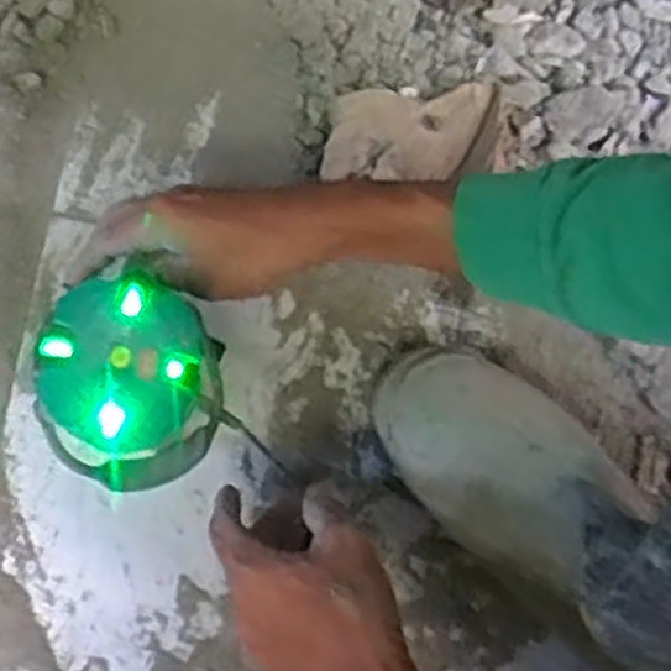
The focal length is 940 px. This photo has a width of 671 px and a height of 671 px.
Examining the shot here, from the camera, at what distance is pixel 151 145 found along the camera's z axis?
2.148 feet

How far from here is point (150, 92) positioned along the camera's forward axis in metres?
0.66

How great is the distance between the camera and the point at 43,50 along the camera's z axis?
63.2cm

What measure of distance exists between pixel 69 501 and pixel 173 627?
4.13 inches

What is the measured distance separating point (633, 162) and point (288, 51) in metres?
0.28

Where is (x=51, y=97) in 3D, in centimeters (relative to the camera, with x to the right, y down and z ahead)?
(-20.2, -16.9, 63.4)

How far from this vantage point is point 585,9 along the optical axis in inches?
28.60

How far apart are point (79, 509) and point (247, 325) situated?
166 millimetres

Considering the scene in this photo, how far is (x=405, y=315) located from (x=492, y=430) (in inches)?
4.04

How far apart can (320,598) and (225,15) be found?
0.41m

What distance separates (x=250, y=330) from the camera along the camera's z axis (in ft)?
2.16

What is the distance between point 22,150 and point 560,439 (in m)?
0.41

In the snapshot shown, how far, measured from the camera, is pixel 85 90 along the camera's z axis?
25.42 inches

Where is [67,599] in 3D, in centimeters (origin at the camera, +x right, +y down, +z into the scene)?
(-17.5, 16.9, 62.1)

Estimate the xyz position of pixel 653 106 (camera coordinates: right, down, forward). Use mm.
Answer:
(236, -174, 727)

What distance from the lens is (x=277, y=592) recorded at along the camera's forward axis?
0.51 metres

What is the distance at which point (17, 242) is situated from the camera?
63.0 cm

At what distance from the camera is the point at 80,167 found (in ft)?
2.12
